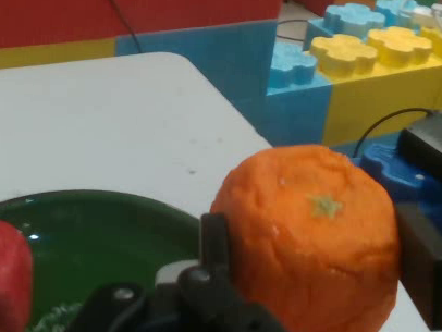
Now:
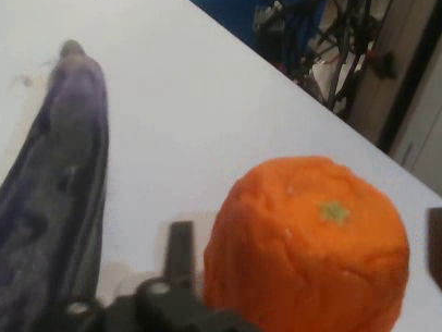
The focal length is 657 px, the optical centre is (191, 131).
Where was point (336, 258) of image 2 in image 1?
moved
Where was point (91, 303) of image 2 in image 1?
on the gripper
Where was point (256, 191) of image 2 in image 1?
moved
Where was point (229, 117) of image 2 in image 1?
out of view
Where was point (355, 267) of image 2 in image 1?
moved
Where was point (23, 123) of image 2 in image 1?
out of view
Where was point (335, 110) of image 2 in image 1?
out of view
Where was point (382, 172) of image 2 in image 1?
out of view
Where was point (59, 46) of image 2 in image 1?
out of view
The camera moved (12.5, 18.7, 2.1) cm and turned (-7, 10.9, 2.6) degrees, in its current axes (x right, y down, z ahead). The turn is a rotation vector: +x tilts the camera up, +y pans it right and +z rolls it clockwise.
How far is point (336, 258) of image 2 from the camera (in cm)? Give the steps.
Match in image 1: it moved, so can't triangulate
Depth by eye ≈ 16.0 cm
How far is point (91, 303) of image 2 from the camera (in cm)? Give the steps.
Match in image 1: it moves with the camera, so can't triangulate
Depth by eye ≈ 13.0 cm
